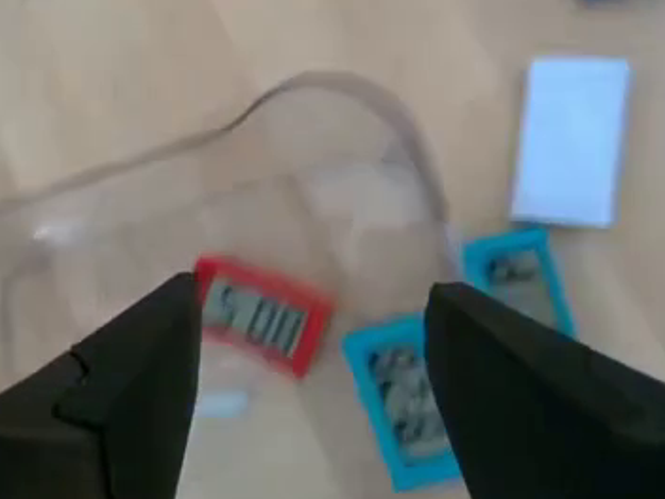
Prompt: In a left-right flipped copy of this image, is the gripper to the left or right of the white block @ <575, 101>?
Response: right

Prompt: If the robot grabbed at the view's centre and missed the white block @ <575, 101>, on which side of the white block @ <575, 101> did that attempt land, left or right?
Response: left

